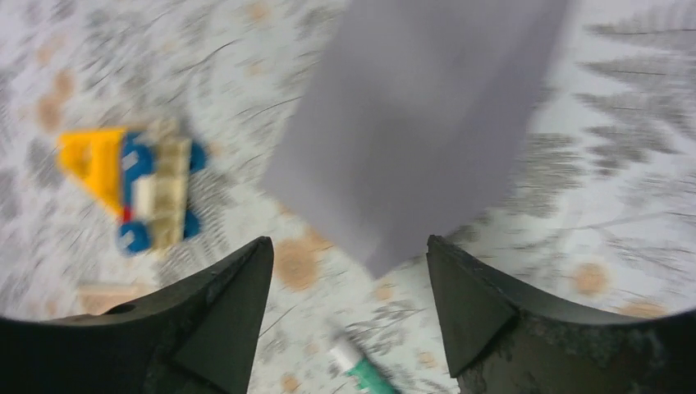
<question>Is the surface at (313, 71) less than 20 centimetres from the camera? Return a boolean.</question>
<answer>false</answer>
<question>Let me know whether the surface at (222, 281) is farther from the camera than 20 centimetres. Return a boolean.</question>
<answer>false</answer>
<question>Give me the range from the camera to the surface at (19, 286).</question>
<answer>44.9 centimetres</answer>
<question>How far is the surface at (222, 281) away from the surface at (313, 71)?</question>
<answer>20.4 centimetres</answer>
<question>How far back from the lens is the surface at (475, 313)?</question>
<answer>8.6 centimetres</answer>
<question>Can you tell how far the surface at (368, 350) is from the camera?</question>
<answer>29.2 centimetres</answer>
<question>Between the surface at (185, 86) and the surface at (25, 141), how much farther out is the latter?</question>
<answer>8.6 centimetres</answer>
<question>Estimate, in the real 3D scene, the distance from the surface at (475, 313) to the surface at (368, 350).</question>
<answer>22.8 centimetres</answer>
